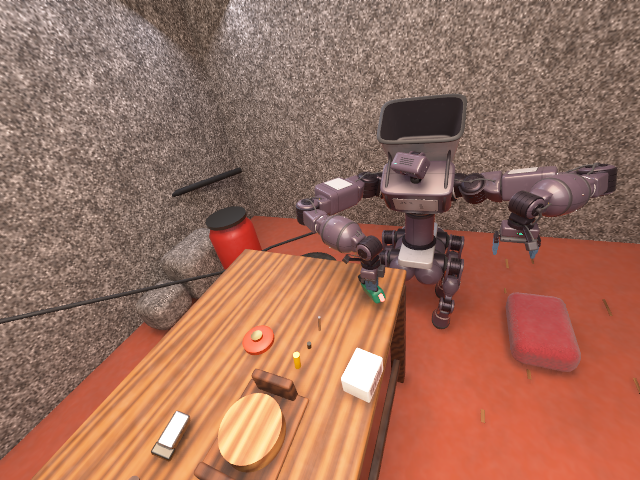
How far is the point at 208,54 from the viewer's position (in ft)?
8.613

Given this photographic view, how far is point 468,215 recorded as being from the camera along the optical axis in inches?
101.93

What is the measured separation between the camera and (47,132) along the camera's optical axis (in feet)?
5.658

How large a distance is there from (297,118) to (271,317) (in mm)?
2069

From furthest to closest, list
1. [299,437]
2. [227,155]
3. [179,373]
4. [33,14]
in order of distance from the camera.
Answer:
[227,155], [33,14], [179,373], [299,437]

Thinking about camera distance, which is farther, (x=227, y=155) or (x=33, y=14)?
(x=227, y=155)

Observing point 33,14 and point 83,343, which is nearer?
point 33,14

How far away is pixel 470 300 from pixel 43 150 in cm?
291.1

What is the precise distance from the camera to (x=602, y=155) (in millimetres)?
1980

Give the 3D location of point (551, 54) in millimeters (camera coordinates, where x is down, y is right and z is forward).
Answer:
(-1155, 1442, 1784)

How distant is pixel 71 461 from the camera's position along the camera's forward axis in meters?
0.857

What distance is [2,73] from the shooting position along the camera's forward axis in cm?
153.3

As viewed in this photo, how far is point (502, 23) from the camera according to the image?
1.786 m

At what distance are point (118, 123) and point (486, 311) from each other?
291.9 cm

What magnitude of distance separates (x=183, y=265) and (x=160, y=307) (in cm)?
34.5

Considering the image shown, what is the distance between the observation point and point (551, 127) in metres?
1.995

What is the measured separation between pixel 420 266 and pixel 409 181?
53.1 centimetres

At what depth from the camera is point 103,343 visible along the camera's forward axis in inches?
83.84

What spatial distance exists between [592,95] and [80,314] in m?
3.678

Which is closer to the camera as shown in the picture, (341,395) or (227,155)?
(341,395)

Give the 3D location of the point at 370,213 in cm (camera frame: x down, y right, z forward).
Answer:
(-27.5, 52.4, 297.1)

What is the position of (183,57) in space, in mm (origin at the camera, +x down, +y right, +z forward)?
(-1601, -1198, 2514)

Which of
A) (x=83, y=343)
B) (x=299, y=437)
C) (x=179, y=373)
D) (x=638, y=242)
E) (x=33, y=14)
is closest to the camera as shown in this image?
(x=299, y=437)
